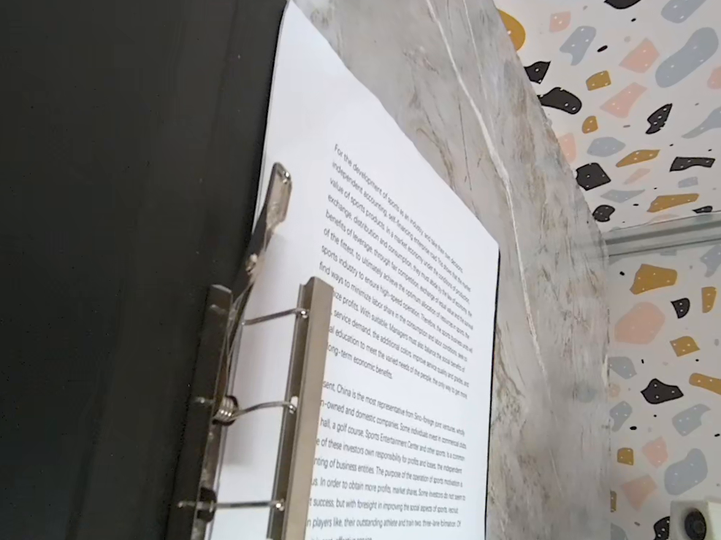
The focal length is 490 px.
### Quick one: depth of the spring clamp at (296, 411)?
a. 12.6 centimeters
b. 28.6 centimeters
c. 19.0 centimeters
a

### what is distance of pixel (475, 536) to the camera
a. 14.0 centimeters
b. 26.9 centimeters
b

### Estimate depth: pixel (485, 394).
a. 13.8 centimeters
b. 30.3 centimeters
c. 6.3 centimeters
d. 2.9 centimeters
b

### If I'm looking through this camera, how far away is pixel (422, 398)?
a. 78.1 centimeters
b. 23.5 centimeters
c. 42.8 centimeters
b

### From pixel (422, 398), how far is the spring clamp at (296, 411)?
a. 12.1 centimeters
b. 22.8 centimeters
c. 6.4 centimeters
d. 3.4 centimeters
a

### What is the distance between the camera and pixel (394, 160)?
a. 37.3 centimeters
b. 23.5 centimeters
b

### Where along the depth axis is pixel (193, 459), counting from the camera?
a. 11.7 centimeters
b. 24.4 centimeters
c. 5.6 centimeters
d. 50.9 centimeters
a

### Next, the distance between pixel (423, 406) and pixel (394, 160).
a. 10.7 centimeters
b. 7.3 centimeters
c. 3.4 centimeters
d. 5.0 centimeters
a

